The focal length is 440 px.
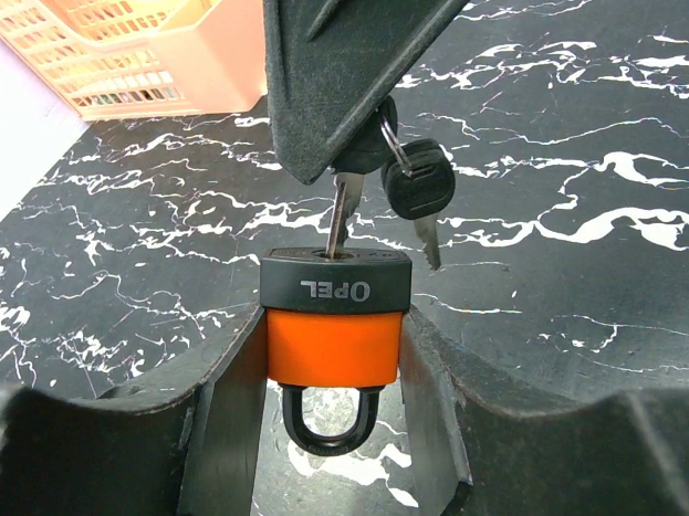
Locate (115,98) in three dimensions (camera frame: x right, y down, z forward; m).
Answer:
(-0.275, -0.191, 0.513)

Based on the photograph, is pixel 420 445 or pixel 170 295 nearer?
pixel 420 445

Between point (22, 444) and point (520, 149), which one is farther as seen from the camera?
point (520, 149)

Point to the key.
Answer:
[343,213]

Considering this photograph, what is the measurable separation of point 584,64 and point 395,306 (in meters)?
0.26

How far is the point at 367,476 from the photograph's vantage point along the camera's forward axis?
18.8 centimetres

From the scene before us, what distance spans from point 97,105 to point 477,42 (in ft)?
1.52

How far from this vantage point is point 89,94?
529 mm

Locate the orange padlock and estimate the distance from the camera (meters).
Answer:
(335, 324), 0.127 meters

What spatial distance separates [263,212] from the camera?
322 mm

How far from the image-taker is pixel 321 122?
0.369 ft

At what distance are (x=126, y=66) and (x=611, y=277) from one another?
0.48m

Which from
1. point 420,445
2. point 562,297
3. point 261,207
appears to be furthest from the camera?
point 261,207

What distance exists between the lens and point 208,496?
0.08 meters

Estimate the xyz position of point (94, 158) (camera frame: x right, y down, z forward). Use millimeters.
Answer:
(-291, -116, 498)

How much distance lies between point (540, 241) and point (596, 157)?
0.211ft

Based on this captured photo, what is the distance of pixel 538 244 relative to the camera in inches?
8.81

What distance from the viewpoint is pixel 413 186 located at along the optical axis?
0.431ft

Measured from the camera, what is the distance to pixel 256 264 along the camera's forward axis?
292mm
